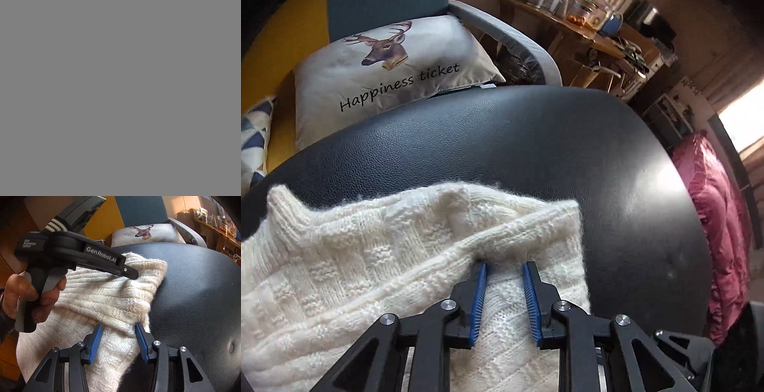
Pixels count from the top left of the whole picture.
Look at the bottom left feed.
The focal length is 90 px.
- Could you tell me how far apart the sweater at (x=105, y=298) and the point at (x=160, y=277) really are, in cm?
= 10.0
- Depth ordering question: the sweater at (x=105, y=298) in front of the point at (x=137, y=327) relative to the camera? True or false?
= False
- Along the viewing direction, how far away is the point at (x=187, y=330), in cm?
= 9.5
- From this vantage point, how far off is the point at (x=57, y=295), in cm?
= 9.9
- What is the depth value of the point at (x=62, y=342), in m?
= 0.134
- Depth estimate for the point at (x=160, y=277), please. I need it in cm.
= 14.3
